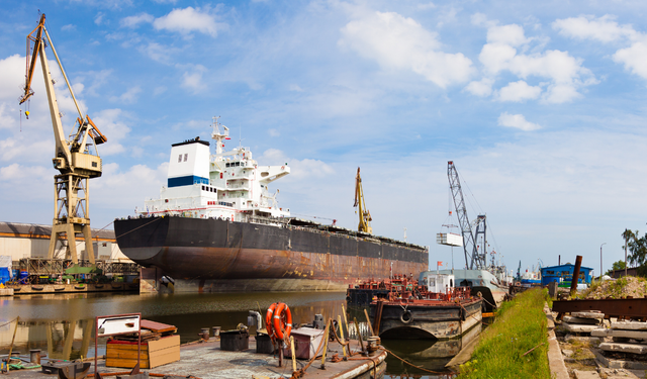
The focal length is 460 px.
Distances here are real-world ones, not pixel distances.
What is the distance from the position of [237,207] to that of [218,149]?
8335 millimetres

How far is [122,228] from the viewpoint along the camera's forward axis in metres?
38.0

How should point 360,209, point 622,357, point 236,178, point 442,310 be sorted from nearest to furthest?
point 622,357 → point 442,310 → point 236,178 → point 360,209

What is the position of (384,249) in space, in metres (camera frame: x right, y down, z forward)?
(8.58, 8.37, 63.97)

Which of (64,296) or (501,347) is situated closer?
(501,347)

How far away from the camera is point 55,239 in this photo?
46.1m

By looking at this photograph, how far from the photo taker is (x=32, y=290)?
128 feet

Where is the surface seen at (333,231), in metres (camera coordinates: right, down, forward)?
(1.20, 5.29, 56.81)

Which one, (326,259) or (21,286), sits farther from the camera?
(326,259)

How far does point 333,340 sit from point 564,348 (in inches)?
248

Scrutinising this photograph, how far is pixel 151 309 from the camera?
85.1 ft

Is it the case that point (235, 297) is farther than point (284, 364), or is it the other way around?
point (235, 297)

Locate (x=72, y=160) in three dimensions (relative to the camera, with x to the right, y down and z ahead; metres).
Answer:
(-24.96, -2.91, 45.28)

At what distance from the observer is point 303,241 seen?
151ft

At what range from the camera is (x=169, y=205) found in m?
43.7

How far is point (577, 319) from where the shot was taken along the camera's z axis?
12711 mm

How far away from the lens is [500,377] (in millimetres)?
8133

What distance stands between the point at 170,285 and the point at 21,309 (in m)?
12.6

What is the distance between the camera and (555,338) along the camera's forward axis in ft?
39.3

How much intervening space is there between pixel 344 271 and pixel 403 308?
35591 mm

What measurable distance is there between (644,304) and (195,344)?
11712 millimetres

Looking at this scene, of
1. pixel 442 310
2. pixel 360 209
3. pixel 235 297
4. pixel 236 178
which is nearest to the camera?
pixel 442 310

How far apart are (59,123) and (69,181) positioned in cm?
583
